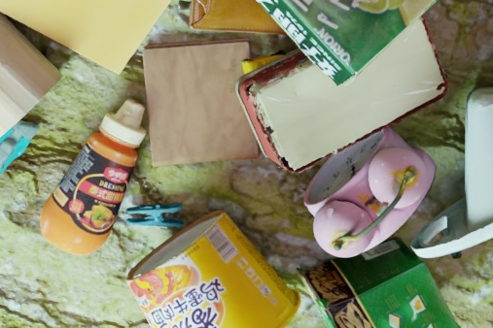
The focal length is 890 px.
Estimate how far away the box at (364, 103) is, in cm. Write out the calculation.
Edges: (253, 133), (434, 47)
Real span ≈ 17.2 cm
Span in the image = √((434 - 253)² + (133 - 47)²) = 200 px
Distance from the camera = focal length × real span / span in the image = 890 × 17.2 / 200 = 76.5 cm
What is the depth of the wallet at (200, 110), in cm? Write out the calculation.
Edges: (200, 40), (200, 162)
Real span ≈ 11.4 cm
Span in the image = 162 - 40 = 122 px
Distance from the camera = focal length × real span / span in the image = 890 × 11.4 / 122 = 83.2 cm
